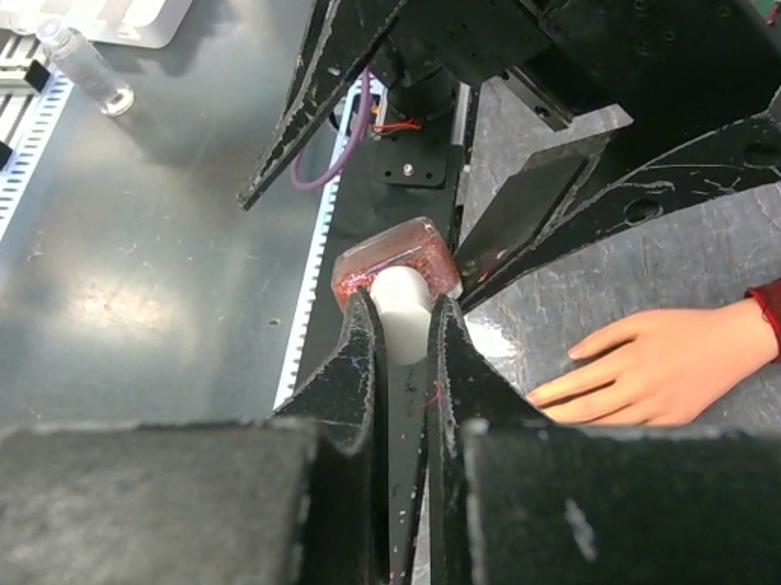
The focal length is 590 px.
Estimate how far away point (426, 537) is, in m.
0.437
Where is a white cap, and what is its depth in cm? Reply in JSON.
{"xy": [399, 290], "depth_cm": 14.6}
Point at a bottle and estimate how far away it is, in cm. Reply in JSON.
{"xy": [73, 53], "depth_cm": 58.5}
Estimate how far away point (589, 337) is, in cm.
46.7
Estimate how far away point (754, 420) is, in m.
0.436
